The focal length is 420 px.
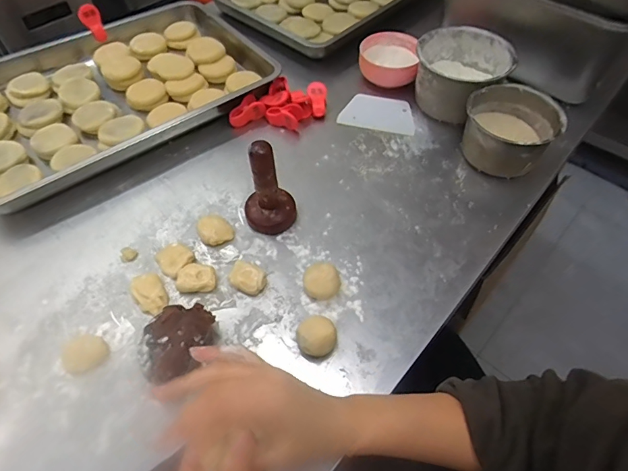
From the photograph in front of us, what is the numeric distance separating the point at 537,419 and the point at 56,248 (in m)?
0.577

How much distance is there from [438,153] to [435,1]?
30.7cm

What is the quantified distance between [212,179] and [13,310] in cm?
28.8

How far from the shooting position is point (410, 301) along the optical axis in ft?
1.666

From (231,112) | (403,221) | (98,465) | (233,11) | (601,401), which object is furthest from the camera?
(233,11)

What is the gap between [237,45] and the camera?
2.520 feet

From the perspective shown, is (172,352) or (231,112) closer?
(172,352)

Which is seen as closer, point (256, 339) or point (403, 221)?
point (256, 339)

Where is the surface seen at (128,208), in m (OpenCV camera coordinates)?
(-0.255, -0.037, 0.594)

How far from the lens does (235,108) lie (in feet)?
2.231

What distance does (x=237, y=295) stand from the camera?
51.5 centimetres

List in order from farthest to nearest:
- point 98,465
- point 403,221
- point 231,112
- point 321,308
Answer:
point 231,112, point 403,221, point 321,308, point 98,465

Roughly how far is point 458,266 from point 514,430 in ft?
0.772

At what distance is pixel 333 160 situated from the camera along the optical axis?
642 mm

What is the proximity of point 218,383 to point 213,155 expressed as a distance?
0.430m

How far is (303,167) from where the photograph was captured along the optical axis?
0.634m

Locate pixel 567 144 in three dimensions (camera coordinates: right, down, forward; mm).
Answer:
(400, -144, 653)

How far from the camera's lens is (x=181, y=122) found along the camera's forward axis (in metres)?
0.665

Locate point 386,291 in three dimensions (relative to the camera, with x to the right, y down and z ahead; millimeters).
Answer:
(88, 69, 514)

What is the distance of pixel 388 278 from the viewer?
0.525 m

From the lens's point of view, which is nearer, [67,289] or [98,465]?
[98,465]

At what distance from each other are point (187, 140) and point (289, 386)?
1.569 feet

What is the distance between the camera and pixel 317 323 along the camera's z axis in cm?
47.1
